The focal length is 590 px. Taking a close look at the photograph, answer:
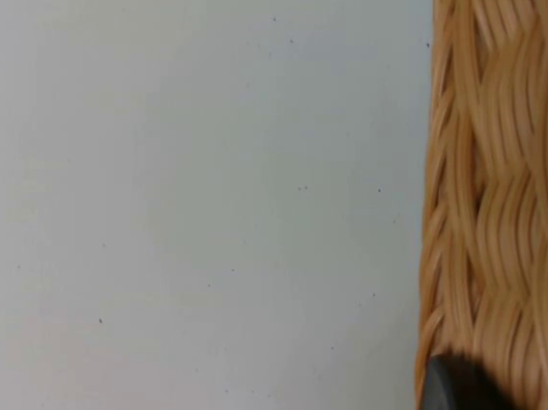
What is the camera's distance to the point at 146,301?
0.664 feet

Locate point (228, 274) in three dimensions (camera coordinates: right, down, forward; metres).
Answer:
(-0.017, 0.025, 0.215)

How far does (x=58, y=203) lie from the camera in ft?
0.638

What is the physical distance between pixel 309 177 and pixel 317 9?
68 mm

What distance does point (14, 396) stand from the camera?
0.602 feet

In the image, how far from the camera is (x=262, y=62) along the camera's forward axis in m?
0.229

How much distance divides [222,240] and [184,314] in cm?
3.0

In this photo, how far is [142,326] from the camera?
0.201 meters

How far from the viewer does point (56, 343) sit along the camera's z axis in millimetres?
190

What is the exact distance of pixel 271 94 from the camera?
229 millimetres

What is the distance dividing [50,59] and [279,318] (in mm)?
120

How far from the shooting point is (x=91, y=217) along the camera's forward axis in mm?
198

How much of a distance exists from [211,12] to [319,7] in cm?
4.6

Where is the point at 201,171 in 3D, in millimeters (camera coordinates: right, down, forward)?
(-26, -12, 215)

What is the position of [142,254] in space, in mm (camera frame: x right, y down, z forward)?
(-45, 17, 203)

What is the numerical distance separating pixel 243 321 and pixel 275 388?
28 millimetres

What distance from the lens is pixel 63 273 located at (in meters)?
0.193
